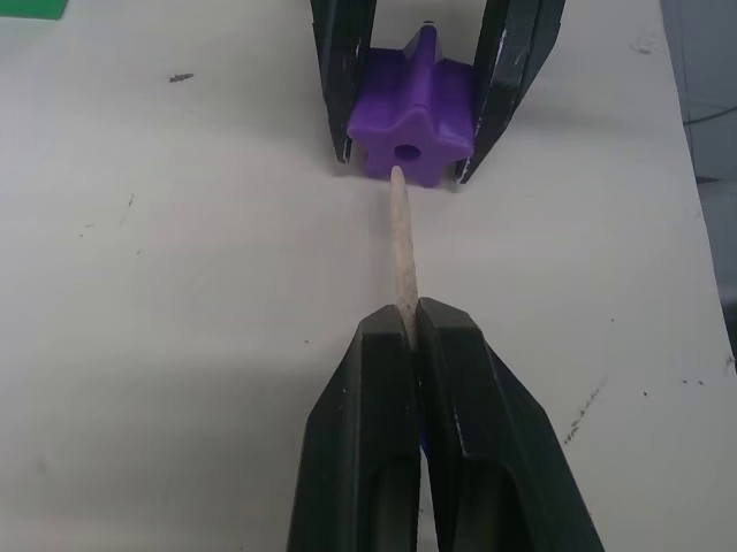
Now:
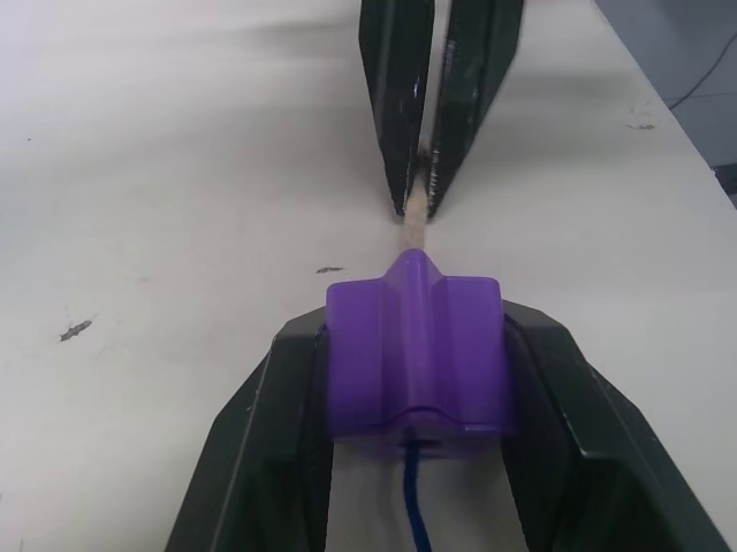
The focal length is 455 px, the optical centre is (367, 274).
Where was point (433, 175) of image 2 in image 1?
moved
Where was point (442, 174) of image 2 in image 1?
moved
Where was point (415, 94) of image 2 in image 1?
moved
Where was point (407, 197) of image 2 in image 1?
moved
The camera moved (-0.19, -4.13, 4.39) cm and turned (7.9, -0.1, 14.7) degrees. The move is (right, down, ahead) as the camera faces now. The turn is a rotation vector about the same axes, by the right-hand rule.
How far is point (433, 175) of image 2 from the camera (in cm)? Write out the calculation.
In image 1: it moved, so can't triangulate
Depth by eye ~ 10.8 cm
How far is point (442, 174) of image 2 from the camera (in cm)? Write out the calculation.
In image 1: it moved, so can't triangulate
Depth by eye ~ 10.7 cm
